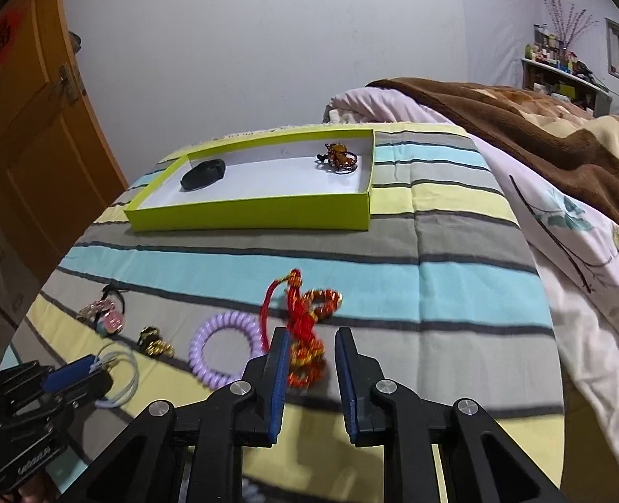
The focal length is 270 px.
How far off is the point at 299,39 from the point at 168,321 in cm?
134.7

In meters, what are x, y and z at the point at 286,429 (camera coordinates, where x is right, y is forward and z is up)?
(-0.012, 0.113, -0.088)

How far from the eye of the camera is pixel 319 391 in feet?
0.41

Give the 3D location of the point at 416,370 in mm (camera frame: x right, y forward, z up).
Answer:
(56, 123, -61)

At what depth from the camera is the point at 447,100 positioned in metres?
0.48

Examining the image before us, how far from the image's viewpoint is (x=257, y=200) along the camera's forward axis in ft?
0.68

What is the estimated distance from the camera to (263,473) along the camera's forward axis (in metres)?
0.10

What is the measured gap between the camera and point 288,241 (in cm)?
21.4

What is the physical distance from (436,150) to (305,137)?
16.2cm

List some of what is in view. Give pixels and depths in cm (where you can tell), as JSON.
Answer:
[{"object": "lime-green tray", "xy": [250, 213], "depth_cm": 22.0}, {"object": "red-and-gold knot charm", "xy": [307, 324], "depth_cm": 14.6}, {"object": "lilac coil tie", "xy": [220, 345]}, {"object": "black band", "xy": [202, 174]}, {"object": "light-blue hair tie", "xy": [122, 368]}]

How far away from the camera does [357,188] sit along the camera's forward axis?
9.91 inches

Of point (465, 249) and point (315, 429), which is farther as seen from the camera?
point (465, 249)

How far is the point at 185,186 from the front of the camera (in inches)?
12.76

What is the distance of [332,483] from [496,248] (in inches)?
7.25

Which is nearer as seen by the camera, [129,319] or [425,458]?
[425,458]

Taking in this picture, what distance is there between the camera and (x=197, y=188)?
0.32 m

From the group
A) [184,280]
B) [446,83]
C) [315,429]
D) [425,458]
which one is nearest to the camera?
[425,458]

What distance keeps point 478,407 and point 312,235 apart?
0.568 ft
